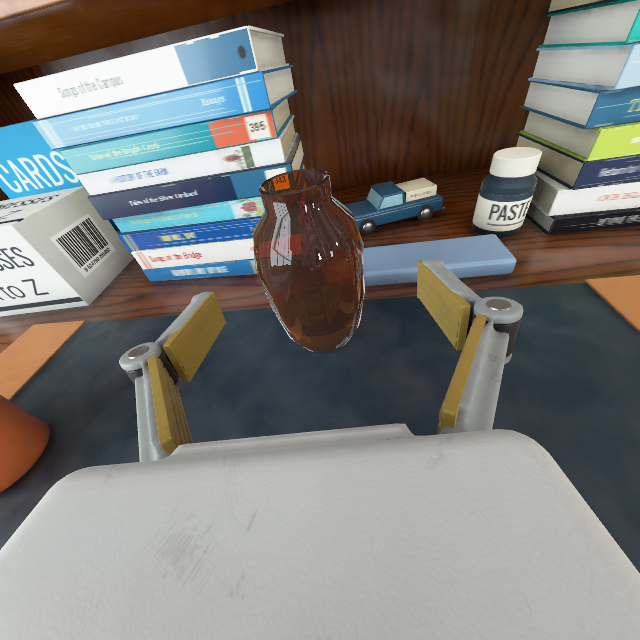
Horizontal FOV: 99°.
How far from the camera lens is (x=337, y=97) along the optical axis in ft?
1.528

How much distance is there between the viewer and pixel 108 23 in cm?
31.2

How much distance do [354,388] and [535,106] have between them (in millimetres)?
427

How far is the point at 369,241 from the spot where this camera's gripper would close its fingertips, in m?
0.253

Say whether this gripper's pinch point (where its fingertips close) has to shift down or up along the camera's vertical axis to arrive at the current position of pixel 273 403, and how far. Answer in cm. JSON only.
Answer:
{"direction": "down", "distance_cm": 8.2}

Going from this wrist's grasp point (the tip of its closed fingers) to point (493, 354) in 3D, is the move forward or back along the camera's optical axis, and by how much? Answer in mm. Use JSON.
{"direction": "back", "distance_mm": 75}

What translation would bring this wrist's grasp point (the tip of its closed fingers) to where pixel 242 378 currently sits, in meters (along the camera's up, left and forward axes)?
(-0.066, 0.067, 0.073)

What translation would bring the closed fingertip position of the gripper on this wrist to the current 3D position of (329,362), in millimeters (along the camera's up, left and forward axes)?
(-52, -11, 70)

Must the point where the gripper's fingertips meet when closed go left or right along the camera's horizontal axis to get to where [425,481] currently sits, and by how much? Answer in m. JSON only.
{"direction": "right", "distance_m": 0.019}

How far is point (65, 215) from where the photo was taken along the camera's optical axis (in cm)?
36.6

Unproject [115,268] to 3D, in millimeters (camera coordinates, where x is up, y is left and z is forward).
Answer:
(82, 326, 436)

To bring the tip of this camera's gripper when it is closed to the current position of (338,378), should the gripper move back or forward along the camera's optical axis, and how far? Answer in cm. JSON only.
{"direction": "forward", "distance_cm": 5.7}

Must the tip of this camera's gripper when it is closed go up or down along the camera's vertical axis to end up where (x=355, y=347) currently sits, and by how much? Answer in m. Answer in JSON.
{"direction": "down", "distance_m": 0.039}

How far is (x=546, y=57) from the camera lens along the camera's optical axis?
0.319 m

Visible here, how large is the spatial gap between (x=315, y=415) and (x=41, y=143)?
0.575m

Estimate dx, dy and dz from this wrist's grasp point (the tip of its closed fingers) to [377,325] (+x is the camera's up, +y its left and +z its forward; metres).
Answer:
(-0.019, -0.059, 0.093)

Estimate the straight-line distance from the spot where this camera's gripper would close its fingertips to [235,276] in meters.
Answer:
0.243

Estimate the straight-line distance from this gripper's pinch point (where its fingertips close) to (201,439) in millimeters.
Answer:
142

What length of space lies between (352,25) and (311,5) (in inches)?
2.52

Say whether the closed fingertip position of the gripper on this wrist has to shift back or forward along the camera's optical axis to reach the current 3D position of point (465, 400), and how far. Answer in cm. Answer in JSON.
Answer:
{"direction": "back", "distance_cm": 9.6}
